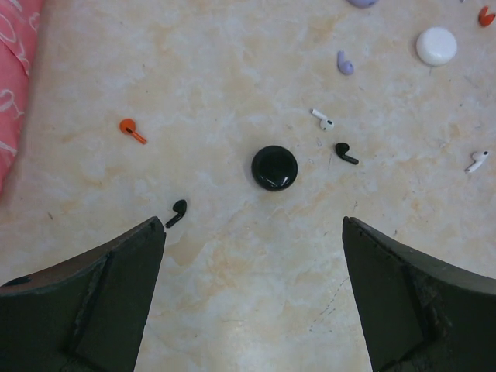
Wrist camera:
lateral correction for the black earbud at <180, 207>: Left.
